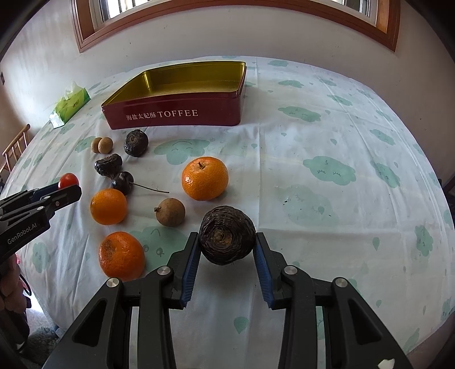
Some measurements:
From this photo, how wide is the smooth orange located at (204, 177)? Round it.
4cm

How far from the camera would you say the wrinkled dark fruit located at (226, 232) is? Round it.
11cm

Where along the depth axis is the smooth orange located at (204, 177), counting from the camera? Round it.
14cm

